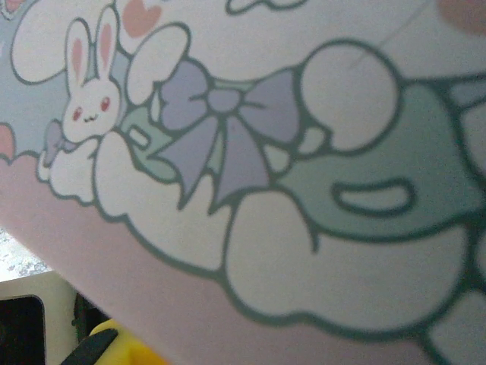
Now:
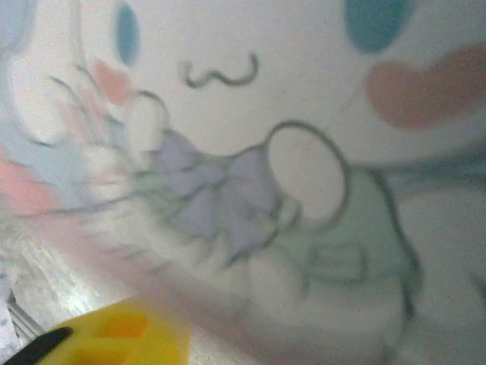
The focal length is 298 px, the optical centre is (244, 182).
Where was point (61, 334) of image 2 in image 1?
on the gripper
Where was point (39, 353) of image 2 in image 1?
on the gripper
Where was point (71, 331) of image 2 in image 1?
on the gripper
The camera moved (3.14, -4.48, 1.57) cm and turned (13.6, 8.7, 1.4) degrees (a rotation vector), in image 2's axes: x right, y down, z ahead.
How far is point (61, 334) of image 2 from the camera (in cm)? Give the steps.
Same point in image 1: it moves with the camera, so can't triangulate
Depth by eye ≈ 6.2 cm
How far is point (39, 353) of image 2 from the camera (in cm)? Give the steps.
Same point in image 1: it moves with the camera, so can't triangulate
Depth by eye ≈ 5.6 cm
